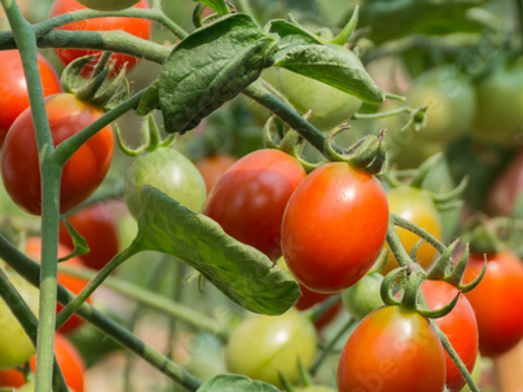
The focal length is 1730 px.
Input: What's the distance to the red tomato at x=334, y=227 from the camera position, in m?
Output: Roughly 0.501 meters.
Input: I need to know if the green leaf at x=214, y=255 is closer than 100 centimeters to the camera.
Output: Yes.
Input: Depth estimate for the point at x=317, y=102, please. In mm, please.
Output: Roughly 585 millimeters.
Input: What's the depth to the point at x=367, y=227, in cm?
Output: Roughly 50.5 centimeters.
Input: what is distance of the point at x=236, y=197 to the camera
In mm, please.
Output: Roughly 535 millimeters.
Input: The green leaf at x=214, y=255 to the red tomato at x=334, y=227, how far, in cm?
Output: Roughly 3.5 centimeters.
